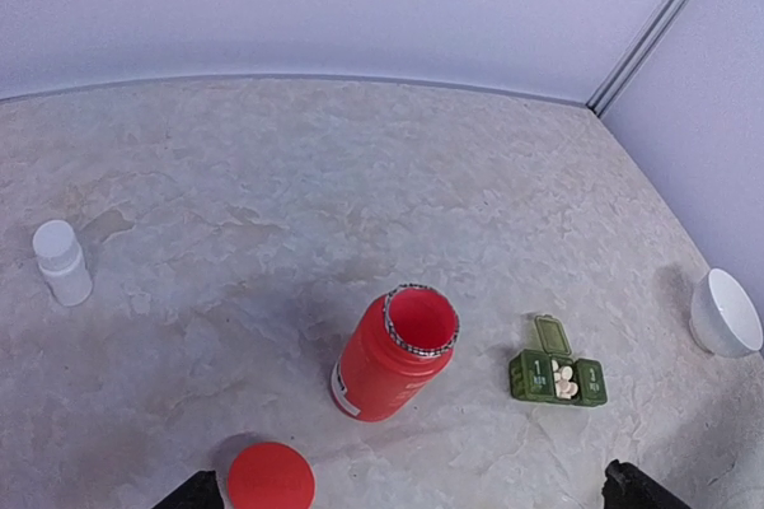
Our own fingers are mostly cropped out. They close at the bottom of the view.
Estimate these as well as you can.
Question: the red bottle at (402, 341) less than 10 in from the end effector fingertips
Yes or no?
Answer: Yes.

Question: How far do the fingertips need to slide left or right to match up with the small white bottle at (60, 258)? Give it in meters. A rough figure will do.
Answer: left: 0.21

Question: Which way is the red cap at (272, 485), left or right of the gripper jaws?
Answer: left

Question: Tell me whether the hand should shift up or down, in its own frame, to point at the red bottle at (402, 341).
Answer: down

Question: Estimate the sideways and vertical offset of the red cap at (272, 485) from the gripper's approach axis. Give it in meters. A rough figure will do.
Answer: left: 0.08, down: 0.12

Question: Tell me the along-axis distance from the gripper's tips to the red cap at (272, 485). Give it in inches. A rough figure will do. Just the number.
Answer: 4

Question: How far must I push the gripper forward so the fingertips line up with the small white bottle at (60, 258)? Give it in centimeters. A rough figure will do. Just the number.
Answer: 14

